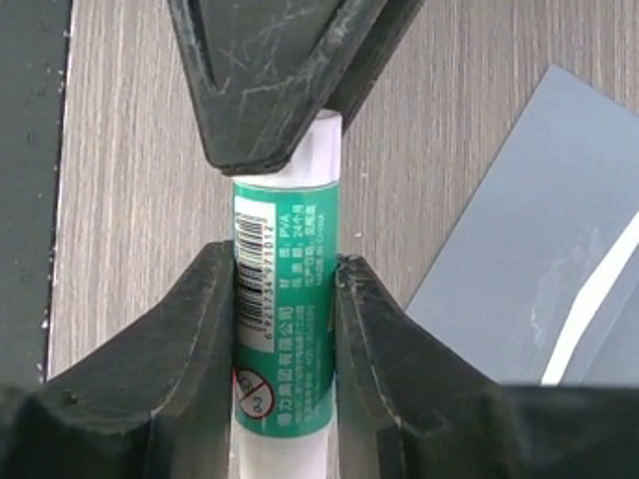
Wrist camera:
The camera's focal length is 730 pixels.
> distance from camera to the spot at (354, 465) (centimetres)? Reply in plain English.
Roughly 10.0 cm.
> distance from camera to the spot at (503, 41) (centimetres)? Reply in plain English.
Roughly 42.5 cm.
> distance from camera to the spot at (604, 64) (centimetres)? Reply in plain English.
Roughly 42.9 cm.
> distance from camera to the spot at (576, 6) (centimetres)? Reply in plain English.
Roughly 42.7 cm.
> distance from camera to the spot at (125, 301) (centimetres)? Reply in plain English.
Roughly 41.6 cm.
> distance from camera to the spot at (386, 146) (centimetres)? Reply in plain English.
Roughly 42.2 cm.
